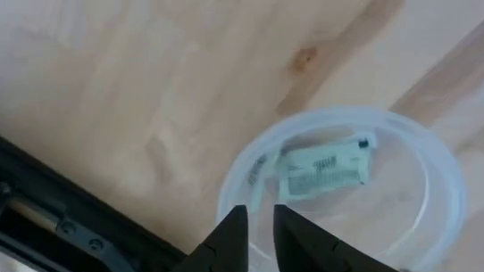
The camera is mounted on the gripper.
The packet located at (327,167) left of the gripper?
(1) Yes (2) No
2
